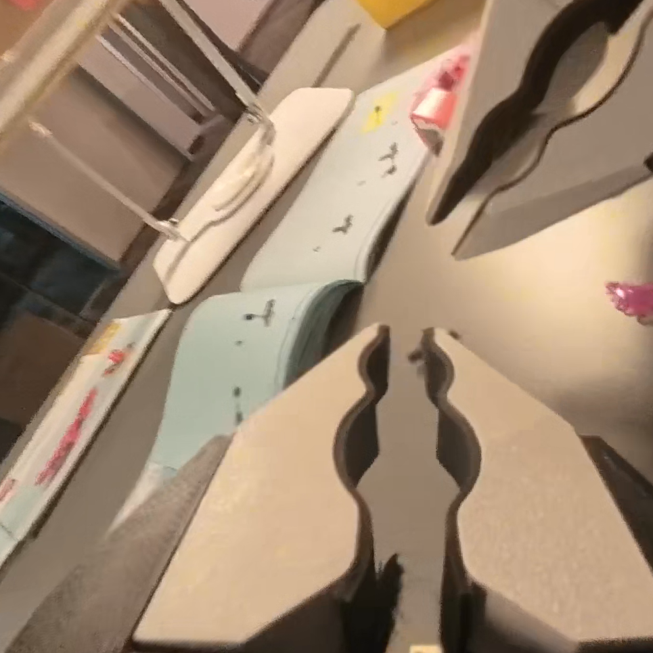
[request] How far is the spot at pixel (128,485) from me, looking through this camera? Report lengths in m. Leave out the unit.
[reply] 0.351
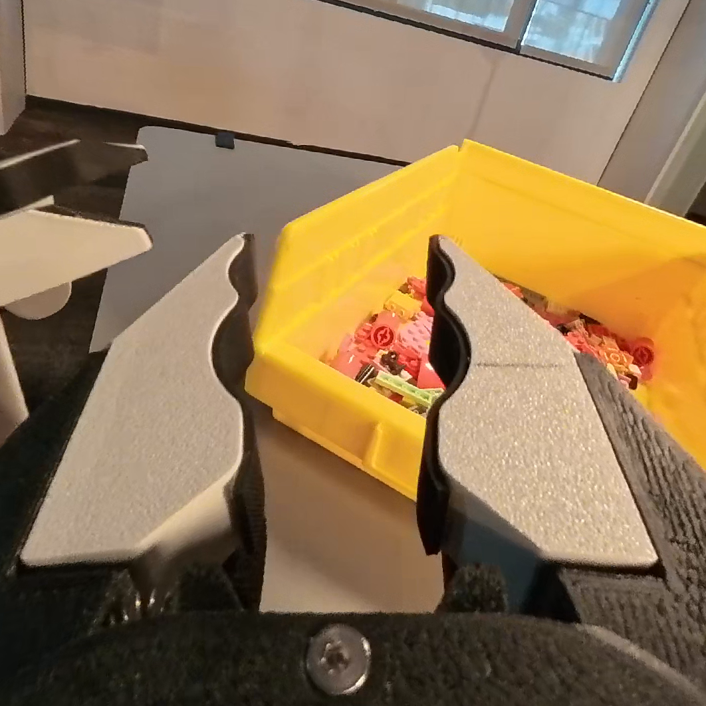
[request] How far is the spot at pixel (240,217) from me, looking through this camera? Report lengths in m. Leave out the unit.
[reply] 0.441
